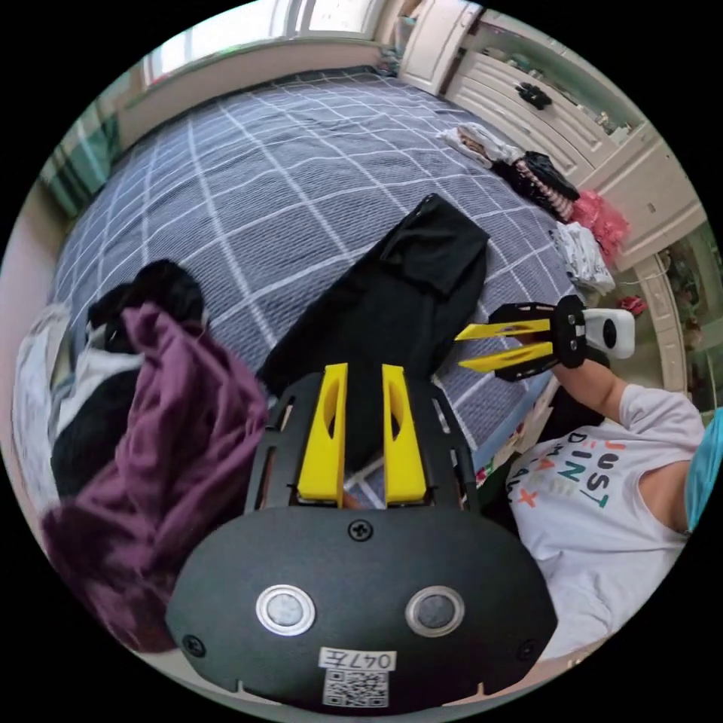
measured depth of the surface at x=263, y=218 (centimetres) = 31
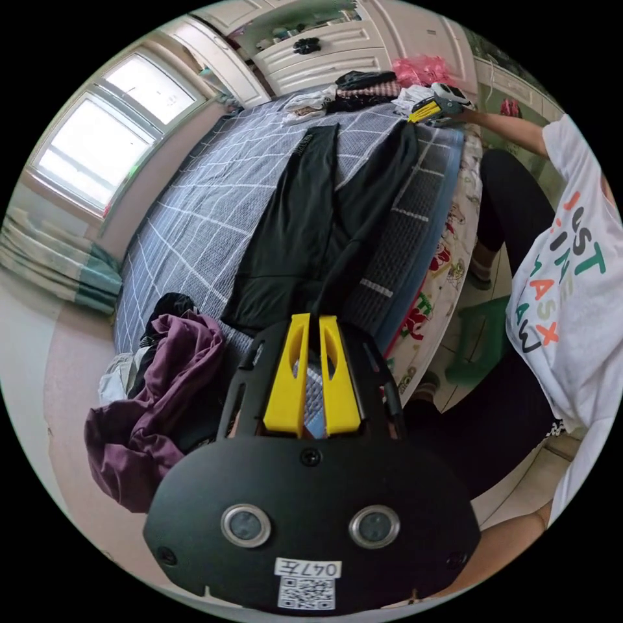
measured depth of the surface at x=184, y=209 (centimetres) = 71
